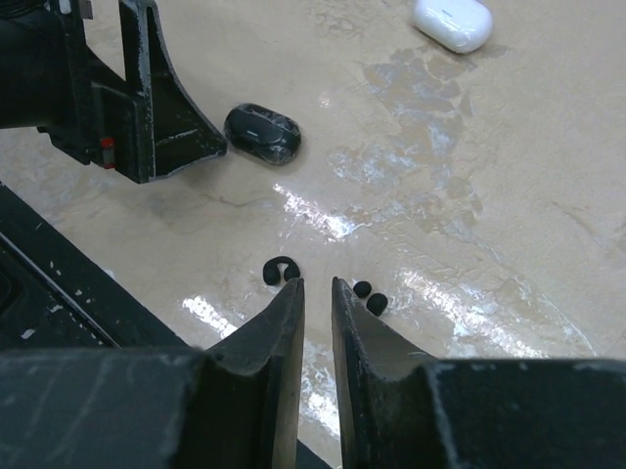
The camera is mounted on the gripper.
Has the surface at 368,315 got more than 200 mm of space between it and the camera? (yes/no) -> no
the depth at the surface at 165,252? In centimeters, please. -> around 31.1 cm
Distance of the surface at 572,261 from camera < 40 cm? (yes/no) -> yes
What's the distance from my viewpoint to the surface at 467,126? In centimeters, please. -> around 29.5 cm
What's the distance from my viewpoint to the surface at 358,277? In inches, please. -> around 11.0 in
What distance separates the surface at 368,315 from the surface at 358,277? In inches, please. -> around 6.9 in
